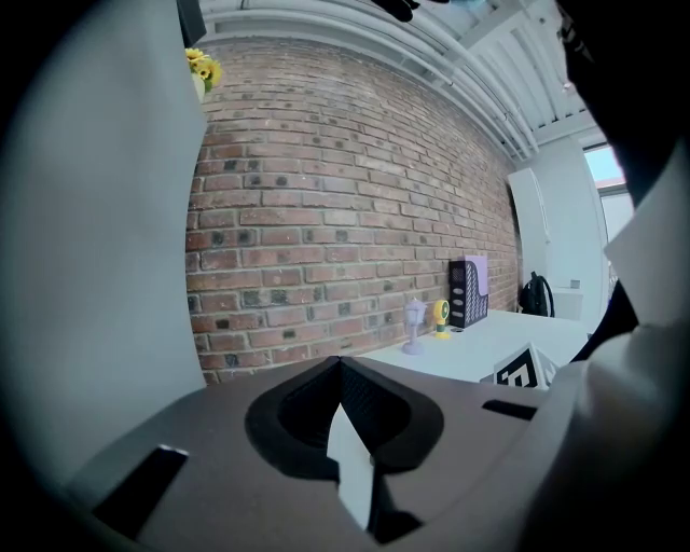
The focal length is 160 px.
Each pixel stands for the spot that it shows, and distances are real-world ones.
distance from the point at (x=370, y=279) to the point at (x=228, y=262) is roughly forty-four centimetres
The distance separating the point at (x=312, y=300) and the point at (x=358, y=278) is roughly seventeen centimetres.
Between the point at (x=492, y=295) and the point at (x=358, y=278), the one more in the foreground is the point at (x=358, y=278).
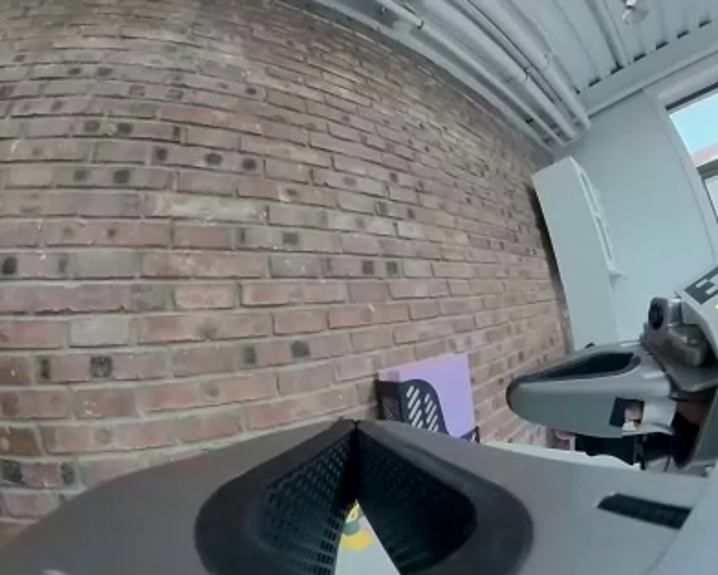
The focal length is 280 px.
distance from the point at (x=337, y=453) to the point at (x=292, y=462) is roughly two centimetres
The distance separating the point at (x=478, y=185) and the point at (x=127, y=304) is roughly one hundred thirty centimetres.
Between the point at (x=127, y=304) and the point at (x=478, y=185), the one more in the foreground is the point at (x=127, y=304).
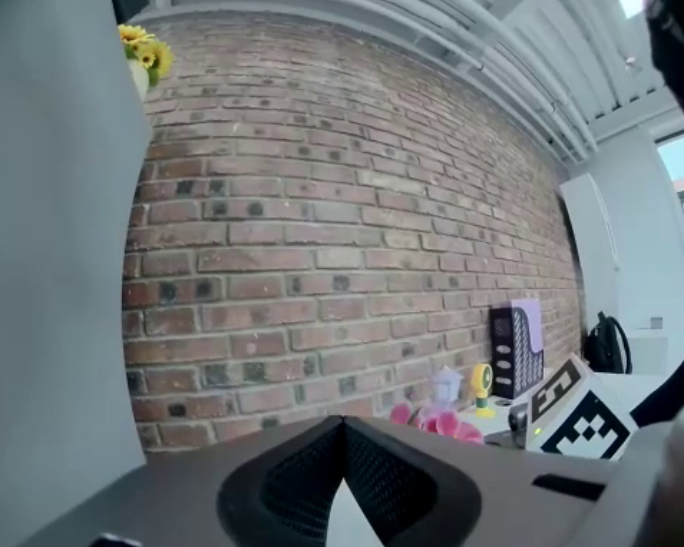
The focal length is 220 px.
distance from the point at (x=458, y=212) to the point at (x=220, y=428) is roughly ninety-one centimetres
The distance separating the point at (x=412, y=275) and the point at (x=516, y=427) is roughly forty-six centimetres.
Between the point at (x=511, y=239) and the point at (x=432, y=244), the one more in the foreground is the point at (x=432, y=244).
